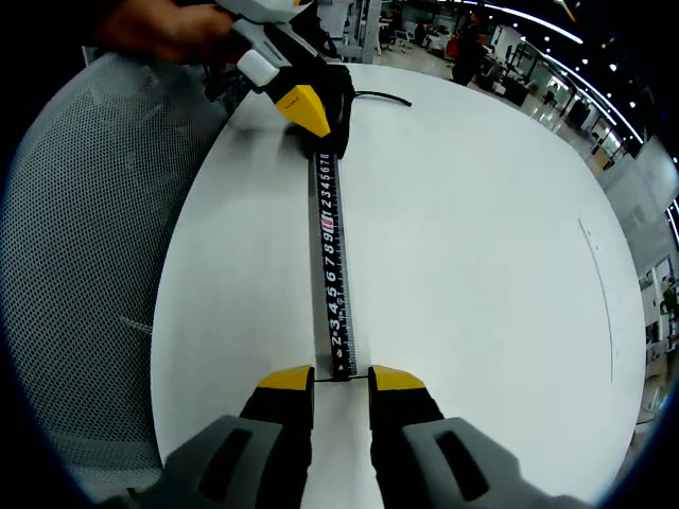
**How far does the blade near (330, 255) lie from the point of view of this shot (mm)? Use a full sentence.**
The distance from the camera to the blade near (330, 255) is 157 mm.

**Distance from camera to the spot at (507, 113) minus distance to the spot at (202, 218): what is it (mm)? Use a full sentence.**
The spot at (507, 113) is farther from the camera than the spot at (202, 218) by 208 mm.

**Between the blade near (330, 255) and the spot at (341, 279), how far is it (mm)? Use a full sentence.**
The segment joining the spot at (341, 279) and the blade near (330, 255) has a length of 19 mm.

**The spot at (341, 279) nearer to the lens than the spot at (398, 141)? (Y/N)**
Y.

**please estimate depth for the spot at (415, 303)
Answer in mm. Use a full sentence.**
The range from the camera to the spot at (415, 303) is 151 mm.

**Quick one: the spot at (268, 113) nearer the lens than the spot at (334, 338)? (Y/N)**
N.

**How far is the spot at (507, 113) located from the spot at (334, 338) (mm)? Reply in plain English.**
Straight-line distance, the spot at (507, 113) to the spot at (334, 338): 672 mm.

